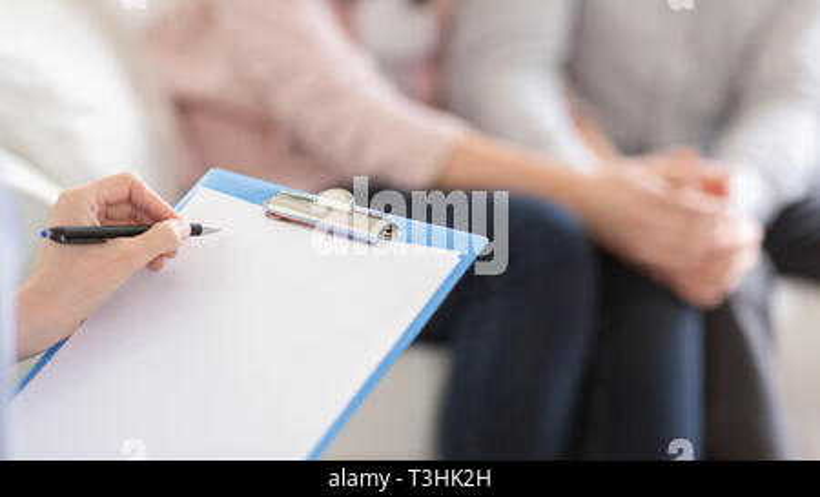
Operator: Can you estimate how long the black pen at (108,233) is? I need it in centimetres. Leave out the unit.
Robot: 12.0
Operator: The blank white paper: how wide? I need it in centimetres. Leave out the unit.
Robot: 17.4
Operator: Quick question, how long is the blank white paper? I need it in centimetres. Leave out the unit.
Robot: 30.8
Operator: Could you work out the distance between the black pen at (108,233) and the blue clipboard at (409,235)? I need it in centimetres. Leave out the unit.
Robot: 20.0
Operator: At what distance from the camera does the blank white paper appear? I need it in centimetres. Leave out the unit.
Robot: 77.2
